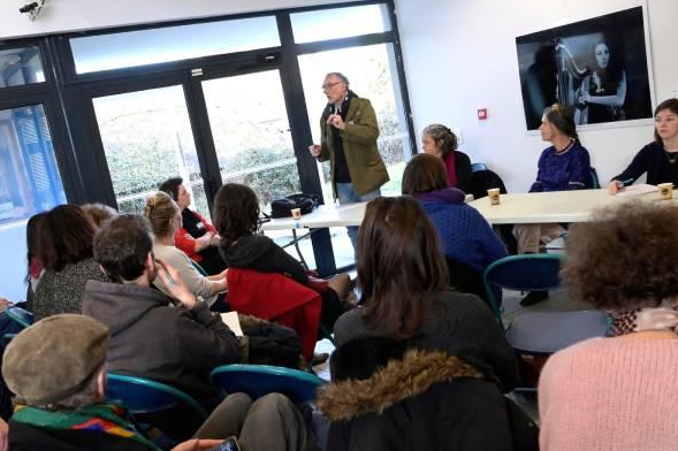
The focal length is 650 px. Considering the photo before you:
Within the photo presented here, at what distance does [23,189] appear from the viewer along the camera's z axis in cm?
515

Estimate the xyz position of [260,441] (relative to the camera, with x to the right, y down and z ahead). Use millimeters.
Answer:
(-218, 600, 1763)

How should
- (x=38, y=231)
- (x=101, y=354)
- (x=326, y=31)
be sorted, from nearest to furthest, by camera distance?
(x=101, y=354)
(x=38, y=231)
(x=326, y=31)

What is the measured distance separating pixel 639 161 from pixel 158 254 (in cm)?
303

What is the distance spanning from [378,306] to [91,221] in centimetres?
179

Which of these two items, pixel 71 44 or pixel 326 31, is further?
pixel 326 31

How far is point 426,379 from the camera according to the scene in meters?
1.35

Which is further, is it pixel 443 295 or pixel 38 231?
pixel 38 231

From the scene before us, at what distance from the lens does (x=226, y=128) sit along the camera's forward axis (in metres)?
6.06

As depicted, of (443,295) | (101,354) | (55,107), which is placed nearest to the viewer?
(101,354)

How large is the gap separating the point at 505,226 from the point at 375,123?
131 centimetres

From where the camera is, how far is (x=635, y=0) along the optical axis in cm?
516

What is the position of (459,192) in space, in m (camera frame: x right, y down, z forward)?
(0.53, -0.14, 2.91)

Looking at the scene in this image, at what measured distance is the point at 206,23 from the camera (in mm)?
5879

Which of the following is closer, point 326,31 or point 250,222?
point 250,222

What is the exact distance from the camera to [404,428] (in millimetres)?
1386

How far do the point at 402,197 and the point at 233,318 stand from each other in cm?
89

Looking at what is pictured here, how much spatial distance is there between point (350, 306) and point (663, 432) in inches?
90.4

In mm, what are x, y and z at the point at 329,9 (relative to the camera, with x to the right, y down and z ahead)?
(-99, -2155, 6618)

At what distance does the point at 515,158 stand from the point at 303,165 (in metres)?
2.04

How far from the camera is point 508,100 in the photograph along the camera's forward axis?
245 inches

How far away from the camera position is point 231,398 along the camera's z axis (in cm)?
200

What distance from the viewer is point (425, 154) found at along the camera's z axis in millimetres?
3039
